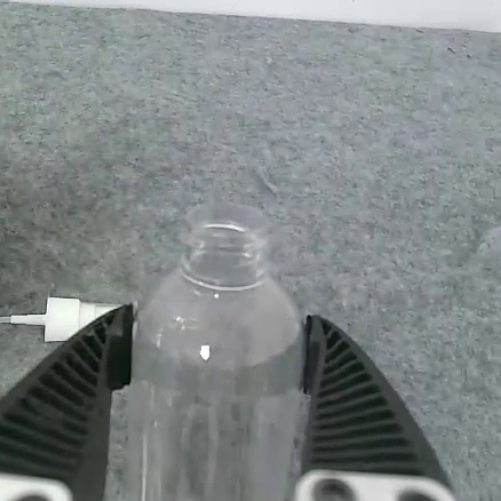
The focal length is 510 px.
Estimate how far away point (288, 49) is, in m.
0.47
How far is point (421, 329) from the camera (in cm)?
32.0
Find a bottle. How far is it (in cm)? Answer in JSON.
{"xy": [217, 343], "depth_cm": 12.1}
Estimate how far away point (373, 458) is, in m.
0.08
